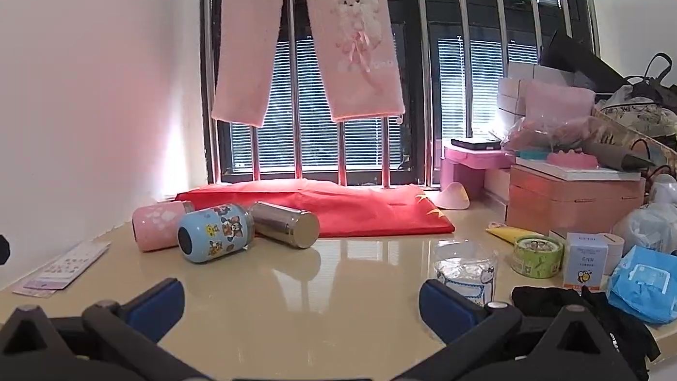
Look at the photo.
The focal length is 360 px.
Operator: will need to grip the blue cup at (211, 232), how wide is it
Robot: About 7.9cm
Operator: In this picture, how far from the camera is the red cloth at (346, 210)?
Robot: About 79.7cm
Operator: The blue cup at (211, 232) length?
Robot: About 12.9cm
